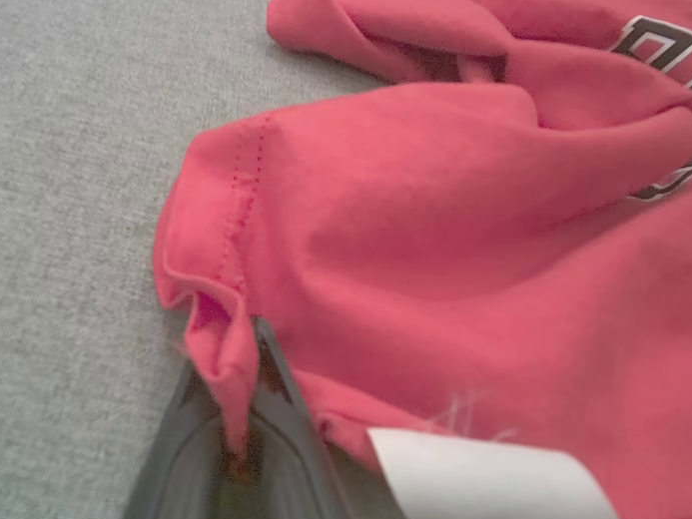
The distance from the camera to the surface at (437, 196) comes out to 123 millimeters.
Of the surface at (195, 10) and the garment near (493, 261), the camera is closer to the garment near (493, 261).
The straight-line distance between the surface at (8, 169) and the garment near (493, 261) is 121 millimeters.
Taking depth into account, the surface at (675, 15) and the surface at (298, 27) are 149 millimeters apart.
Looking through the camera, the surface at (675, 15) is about 221 millimeters away.
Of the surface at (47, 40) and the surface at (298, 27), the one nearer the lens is the surface at (47, 40).
